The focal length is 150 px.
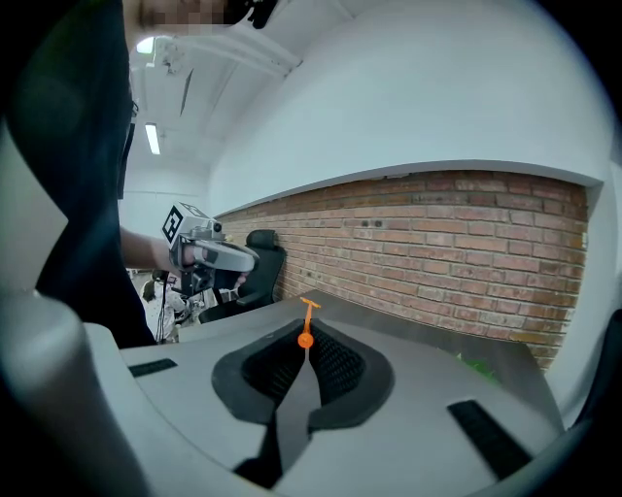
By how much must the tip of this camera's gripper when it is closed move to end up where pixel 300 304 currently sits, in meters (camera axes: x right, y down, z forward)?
(-0.053, 0.244, 0.644)

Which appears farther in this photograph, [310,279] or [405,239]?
[310,279]

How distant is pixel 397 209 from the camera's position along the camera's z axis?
24.05 inches

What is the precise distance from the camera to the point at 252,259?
0.214 meters

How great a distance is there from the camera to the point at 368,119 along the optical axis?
518 mm

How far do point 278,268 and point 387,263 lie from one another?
0.800 meters

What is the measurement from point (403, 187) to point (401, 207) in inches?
3.58

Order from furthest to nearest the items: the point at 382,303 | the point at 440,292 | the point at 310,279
1. the point at 310,279
2. the point at 382,303
3. the point at 440,292

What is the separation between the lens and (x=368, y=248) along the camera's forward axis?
718 mm

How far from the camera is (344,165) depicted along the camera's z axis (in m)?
0.629

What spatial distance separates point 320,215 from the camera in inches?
36.12

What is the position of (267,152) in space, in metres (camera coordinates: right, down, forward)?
(-0.373, -0.804, 1.086)

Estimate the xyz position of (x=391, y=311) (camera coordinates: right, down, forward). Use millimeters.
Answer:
(386, 307, 638)

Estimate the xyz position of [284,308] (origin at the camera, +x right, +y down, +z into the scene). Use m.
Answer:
(-0.140, 0.303, 0.706)

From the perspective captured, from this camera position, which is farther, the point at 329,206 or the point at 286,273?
the point at 286,273

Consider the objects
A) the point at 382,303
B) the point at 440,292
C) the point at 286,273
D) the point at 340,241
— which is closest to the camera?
the point at 440,292

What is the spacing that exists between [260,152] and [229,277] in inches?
52.60

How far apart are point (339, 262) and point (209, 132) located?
11.035ft

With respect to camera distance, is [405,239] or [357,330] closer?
[357,330]

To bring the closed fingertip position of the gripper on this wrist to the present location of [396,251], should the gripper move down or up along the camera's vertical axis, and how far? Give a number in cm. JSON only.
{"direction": "up", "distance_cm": 3.6}

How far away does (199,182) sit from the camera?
3023mm

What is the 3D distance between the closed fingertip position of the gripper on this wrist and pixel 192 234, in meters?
0.234

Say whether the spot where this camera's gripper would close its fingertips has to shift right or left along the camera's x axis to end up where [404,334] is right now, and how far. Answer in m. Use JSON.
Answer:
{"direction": "right", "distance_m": 0.374}

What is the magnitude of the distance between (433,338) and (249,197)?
1648mm

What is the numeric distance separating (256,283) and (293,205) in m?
0.727

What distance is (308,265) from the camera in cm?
101.3

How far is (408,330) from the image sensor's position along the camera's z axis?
1.634ft
